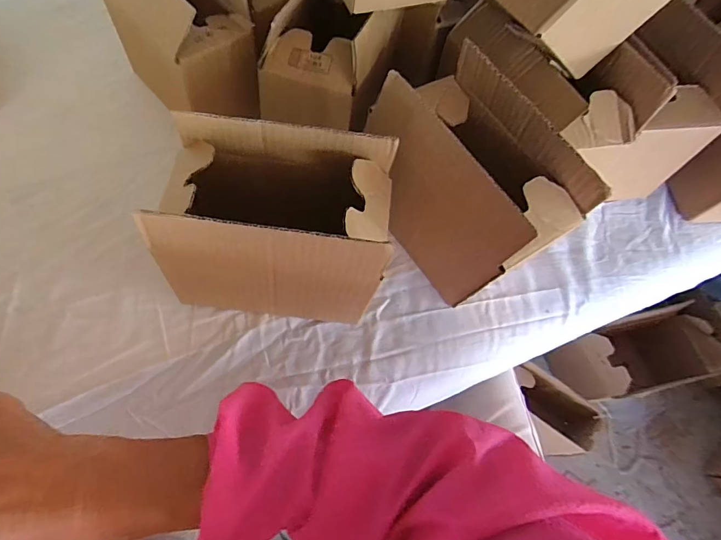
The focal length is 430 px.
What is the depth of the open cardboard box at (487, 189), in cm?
39.0
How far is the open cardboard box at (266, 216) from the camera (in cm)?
36.4
